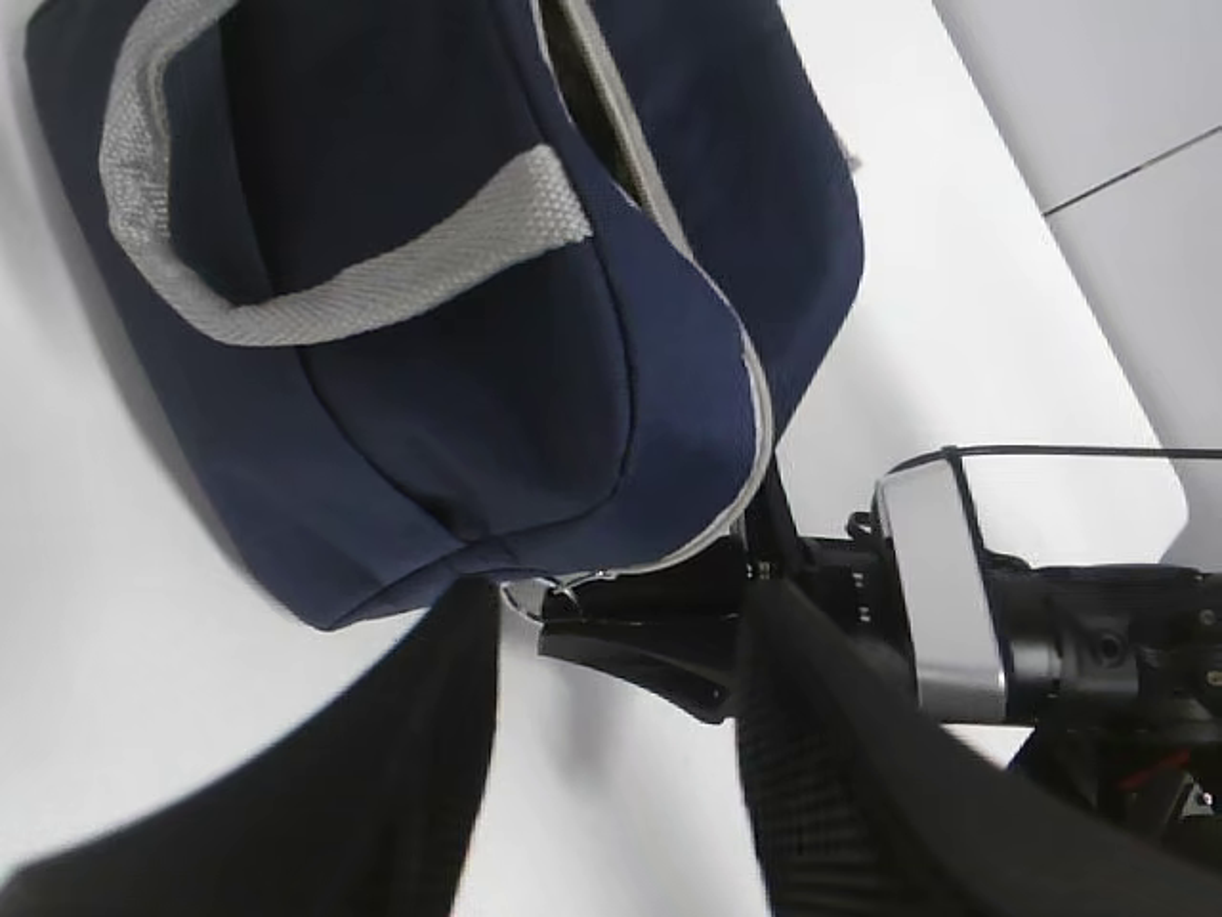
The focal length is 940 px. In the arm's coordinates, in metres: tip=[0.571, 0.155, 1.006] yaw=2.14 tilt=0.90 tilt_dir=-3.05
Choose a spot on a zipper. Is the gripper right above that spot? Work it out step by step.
Zipper: at (646, 186)
Going straight down, the gripper lands at: (246, 766)
Gap right in the picture ≈ 0.054 m
Gap up in the picture ≈ 0.149 m
Picture right, in the arm's axes = (cos(yaw), sin(yaw)) = (cos(2.14), sin(2.14)) = (-0.539, 0.842)
Picture up, in the arm's axes = (-sin(yaw), cos(yaw)) = (-0.842, -0.539)
Move = gap right × picture right + gap up × picture up = 0.054 × (-0.539, 0.842) + 0.149 × (-0.842, -0.539) = (-0.155, -0.035) m
Target = tip + move = (0.571, 0.155) + (-0.155, -0.035) = (0.416, 0.120) m
Distance to move = √((-0.155)² + (-0.035)²) = 0.159 m
Lined up (within 0.02 m)? 0.159 ≥ 0.02, so no
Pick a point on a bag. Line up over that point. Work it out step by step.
Bag: at (426, 249)
Going straight down, the gripper lands at: (246, 766)
Gap right in the picture ≈ -0.011 m (as if seen from straight overhead; perspective puts the point's pixel right of the landing spot)
Gap up in the picture ≈ 0.097 m
Picture right, in the arm's axes = (cos(yaw), sin(yaw)) = (cos(2.14), sin(2.14)) = (-0.539, 0.842)
Picture up, in the arm's axes = (-sin(yaw), cos(yaw)) = (-0.842, -0.539)
Move = gap right × picture right + gap up × picture up = -0.011 × (-0.539, 0.842) + 0.097 × (-0.842, -0.539) = (-0.076, -0.062) m
Target = tip + move = (0.571, 0.155) + (-0.076, -0.062) = (0.495, 0.093) m
Distance to move = √((-0.076)² + (-0.062)²) = 0.098 m
Lined up before the move (within 0.02 m)? 0.098 ≥ 0.02, so no
